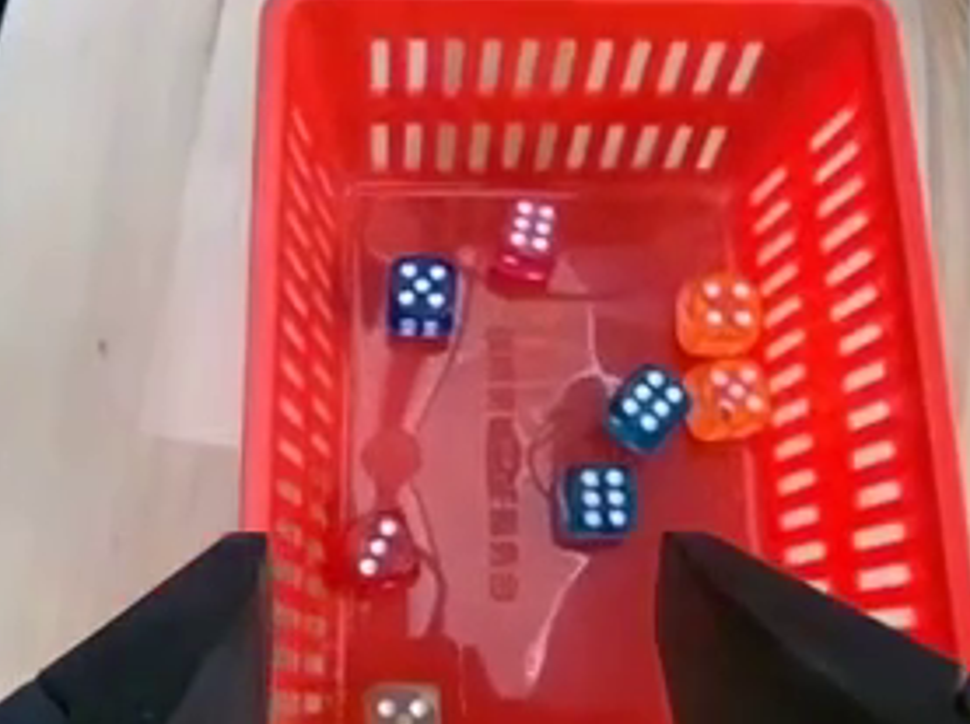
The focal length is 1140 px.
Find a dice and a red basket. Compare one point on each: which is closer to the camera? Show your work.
Dice: pixel (604, 498), depth ≈ 22.8 cm
Red basket: pixel (842, 8), depth ≈ 20.4 cm
Comparison: 20.4 < 22.8
Closer to the camera: red basket
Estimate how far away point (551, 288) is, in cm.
24.6
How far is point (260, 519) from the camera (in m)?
0.177
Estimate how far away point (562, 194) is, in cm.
25.2
